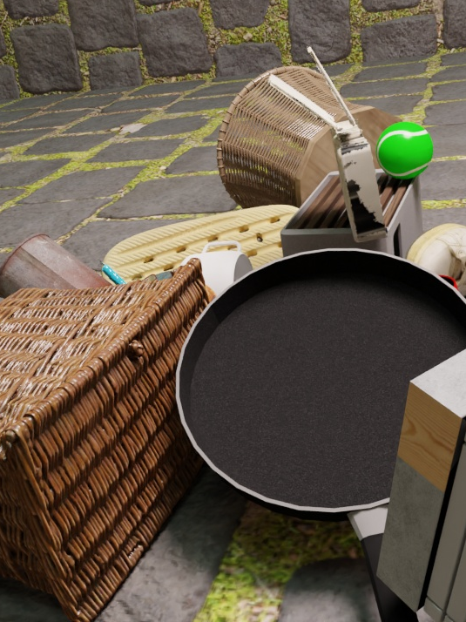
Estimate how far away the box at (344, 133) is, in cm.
77.7
